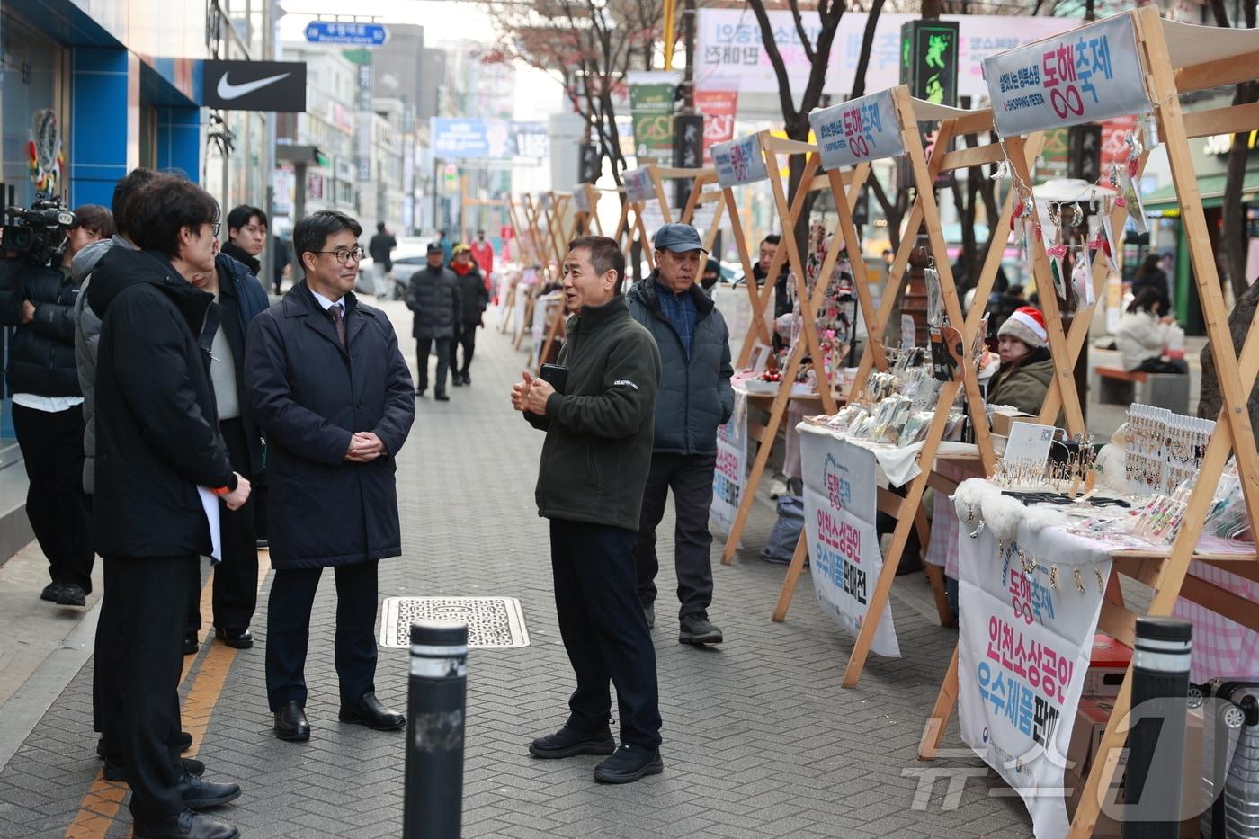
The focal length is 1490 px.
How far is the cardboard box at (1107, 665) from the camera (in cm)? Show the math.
Opposite edges: (1109, 636), (1094, 699)
Actual size ≈ 23.0 cm
Size in pixels = √((1109 − 1094)² + (699 − 636)²) = 65 px
Distance from the camera = focal length × actual size ÷ size in pixels = 1490 × 23.0 ÷ 65 = 527.2 cm
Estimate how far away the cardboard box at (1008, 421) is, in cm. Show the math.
Opposite edges: (992, 419), (1034, 421)
Actual size ≈ 19.8 cm
Size in pixels = √((1034 − 992)² + (421 − 419)²) = 42 px
Distance from the camera = focal length × actual size ÷ size in pixels = 1490 × 19.8 ÷ 42 = 702.4 cm
